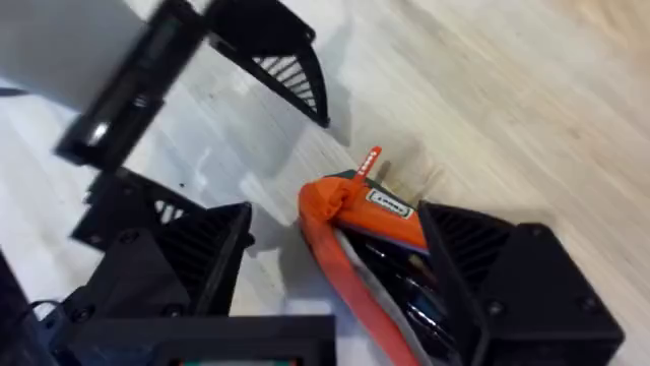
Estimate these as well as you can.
Prompt: Is the distance from the camera to the surface at 606,195 smaller than the distance from the camera to the surface at 223,53? Write 1 for yes and 0 for no.
Response: 0

Prompt: camera to the surface at 611,259 distance pls
Response: 29.3 cm

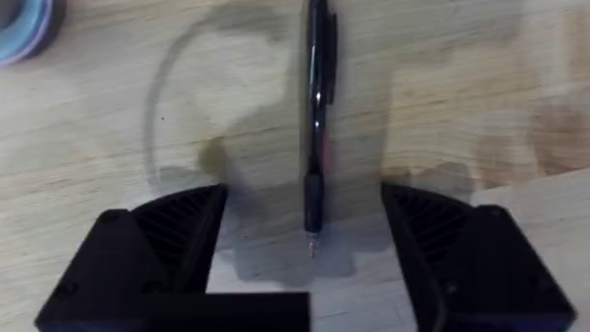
Prompt: camera to the surface at 410,71 distance pls
Response: 19.3 cm

